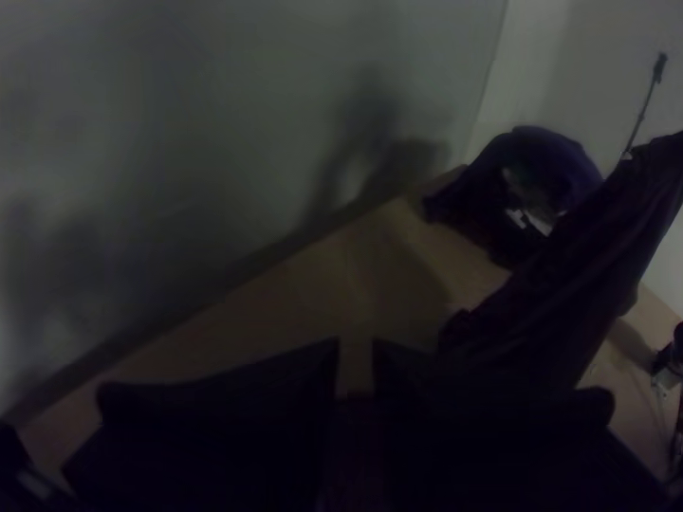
**How far does the surface at (465, 106) sit from the surface at (521, 230), in meters?**
0.60 metres.

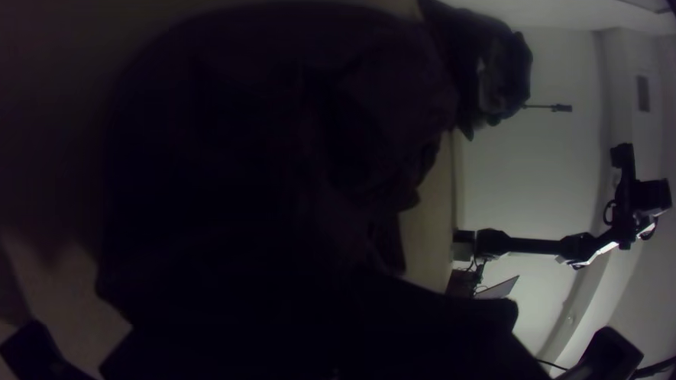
**How far does the surface at (503, 217) sit from the surface at (479, 187), in meters?**
0.26 metres.

